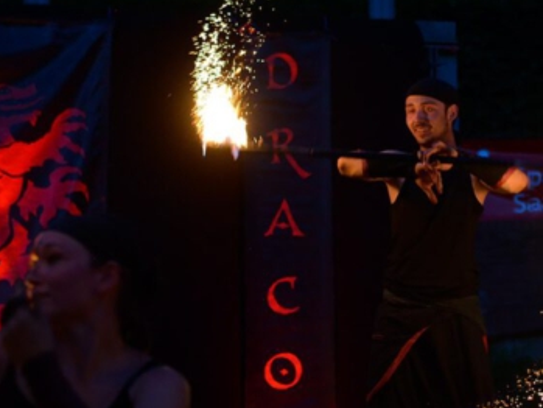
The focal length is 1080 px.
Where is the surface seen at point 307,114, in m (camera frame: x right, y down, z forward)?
(0.20, -0.49, 5.89)

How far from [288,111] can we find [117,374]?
375 centimetres

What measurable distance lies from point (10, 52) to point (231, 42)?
3.83 ft

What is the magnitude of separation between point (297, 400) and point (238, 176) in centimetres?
124

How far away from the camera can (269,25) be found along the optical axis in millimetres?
5861

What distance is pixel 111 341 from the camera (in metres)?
2.29

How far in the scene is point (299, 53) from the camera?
19.4ft

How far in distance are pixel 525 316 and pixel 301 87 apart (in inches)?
183

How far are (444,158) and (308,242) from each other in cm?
138

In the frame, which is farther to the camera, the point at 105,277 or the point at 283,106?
the point at 283,106

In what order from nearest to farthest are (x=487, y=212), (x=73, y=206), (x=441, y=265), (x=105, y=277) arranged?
(x=105, y=277)
(x=441, y=265)
(x=73, y=206)
(x=487, y=212)

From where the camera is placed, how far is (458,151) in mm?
4791

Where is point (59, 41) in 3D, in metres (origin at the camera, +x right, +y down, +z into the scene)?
(-1.13, -0.87, 5.74)

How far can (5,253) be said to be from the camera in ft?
18.4

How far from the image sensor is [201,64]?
571cm

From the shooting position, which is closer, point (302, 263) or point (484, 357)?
point (484, 357)

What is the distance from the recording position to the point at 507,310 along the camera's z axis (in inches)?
382

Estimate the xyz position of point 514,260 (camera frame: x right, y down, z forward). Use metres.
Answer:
(2.19, 0.51, 9.71)

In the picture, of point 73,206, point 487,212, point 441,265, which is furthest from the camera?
point 487,212

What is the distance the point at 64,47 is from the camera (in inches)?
226

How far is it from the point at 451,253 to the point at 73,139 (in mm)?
2219

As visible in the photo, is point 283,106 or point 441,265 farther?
point 283,106

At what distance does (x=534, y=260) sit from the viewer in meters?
9.71
